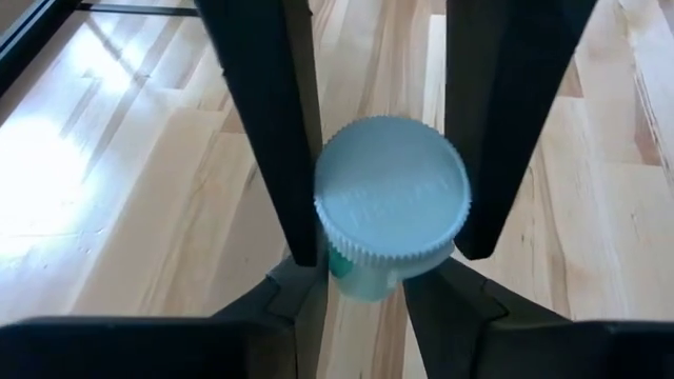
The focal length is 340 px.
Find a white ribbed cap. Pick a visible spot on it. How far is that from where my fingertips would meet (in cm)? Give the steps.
Where the fingertips would meet: at (370, 252), depth ≈ 11.0 cm
White ribbed cap: at (392, 198), depth ≈ 6.1 cm
Ahead = object depth − fingertip depth = 6.1 − 11.0 = -4.9 cm
Right of the fingertips ≈ -0.1 cm
Down from the fingertips ≈ -1.8 cm
Total distance = √(ahead² + right² + down²) = √((-4.9)² + (-0.1)² + (-1.8)²) = 5.2 cm
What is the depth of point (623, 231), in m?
0.227
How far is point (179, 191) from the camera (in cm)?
26.8
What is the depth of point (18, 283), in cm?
23.9
